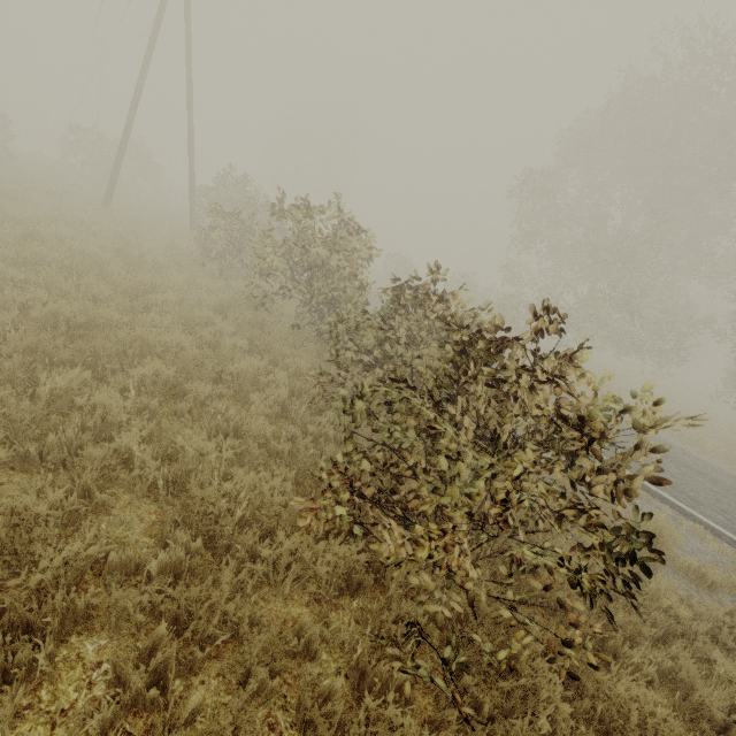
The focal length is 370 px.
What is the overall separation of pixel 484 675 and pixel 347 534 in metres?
1.68

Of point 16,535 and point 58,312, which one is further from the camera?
point 58,312

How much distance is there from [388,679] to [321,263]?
7891 mm

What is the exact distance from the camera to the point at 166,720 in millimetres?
2180

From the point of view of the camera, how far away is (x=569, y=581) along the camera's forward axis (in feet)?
7.66

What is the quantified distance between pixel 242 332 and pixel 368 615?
6.10 meters

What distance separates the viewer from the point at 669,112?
60.4 feet

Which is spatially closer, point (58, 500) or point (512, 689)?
point (58, 500)

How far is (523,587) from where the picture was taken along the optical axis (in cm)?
400

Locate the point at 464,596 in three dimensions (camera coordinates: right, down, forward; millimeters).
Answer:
(944, 2244, 3617)

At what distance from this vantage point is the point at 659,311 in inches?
853

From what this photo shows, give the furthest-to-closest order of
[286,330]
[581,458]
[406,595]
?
[286,330] > [406,595] > [581,458]

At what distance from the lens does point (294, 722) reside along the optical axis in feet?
8.20

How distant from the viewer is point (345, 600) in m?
3.46

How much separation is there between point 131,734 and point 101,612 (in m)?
0.84

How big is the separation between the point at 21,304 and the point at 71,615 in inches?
226

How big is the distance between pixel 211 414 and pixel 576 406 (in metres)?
4.42

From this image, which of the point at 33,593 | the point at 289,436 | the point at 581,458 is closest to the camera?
the point at 581,458

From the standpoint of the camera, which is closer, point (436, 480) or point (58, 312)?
point (436, 480)

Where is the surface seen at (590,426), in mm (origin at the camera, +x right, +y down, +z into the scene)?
(1388, 362, 2295)

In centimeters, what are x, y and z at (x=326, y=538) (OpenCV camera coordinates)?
(-46, 186, 401)
